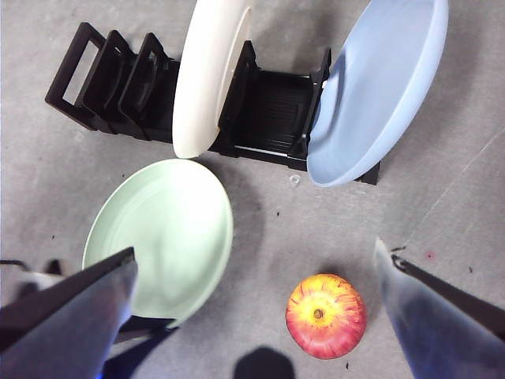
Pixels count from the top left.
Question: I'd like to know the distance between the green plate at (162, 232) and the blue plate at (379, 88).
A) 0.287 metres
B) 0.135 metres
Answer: A)

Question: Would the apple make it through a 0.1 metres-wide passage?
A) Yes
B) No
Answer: A)

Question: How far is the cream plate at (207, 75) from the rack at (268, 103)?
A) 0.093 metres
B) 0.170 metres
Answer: B)

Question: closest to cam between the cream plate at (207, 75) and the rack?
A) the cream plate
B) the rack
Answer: A)

